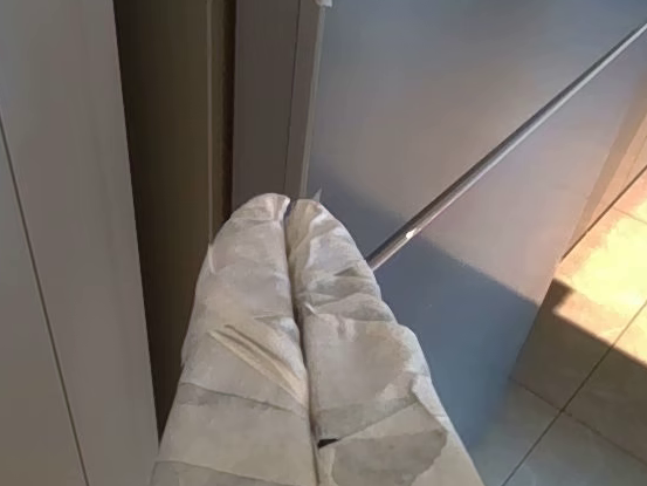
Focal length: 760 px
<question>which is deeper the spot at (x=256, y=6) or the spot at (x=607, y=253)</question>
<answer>The spot at (x=607, y=253)</answer>
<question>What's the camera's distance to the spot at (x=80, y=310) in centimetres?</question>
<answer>About 39.2 cm</answer>
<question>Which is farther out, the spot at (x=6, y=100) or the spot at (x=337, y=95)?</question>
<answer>The spot at (x=337, y=95)</answer>
